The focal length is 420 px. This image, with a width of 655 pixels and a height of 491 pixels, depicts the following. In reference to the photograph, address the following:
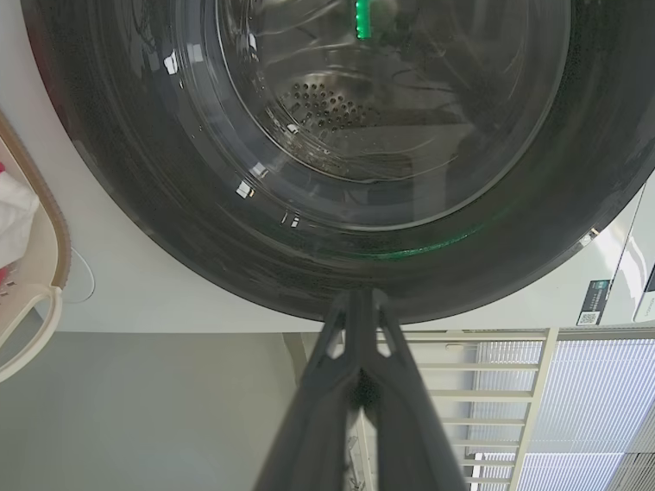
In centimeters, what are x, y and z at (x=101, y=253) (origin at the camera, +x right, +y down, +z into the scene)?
(-24.0, 0.8, 46.1)

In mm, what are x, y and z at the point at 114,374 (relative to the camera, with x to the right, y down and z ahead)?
(-344, 209, 707)

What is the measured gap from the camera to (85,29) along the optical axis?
0.292 m

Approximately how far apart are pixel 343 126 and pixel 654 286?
1.152 feet

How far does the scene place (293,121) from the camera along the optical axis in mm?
379

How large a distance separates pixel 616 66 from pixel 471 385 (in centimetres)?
145.2

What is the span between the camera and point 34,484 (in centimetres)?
54.6

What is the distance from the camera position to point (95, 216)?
0.433 m

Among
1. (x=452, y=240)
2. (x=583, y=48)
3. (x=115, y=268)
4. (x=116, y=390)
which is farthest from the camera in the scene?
(x=116, y=390)

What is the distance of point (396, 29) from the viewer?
12.80 inches

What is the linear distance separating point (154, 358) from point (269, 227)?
0.554 m

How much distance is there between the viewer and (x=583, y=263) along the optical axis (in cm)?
39.1

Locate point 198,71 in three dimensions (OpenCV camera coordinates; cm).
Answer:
(-10.6, -14.4, 34.8)

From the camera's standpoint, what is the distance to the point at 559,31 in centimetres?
27.8

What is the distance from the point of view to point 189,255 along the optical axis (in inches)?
15.46

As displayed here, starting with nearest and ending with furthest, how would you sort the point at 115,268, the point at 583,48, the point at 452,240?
1. the point at 583,48
2. the point at 452,240
3. the point at 115,268

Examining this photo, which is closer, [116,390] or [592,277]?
[592,277]

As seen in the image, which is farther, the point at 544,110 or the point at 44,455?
the point at 44,455

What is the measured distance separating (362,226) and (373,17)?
0.572 feet

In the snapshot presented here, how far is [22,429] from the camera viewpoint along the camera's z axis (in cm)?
53.4

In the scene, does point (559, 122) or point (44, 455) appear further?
point (44, 455)

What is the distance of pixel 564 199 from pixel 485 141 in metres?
0.079

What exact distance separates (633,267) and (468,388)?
1.280m
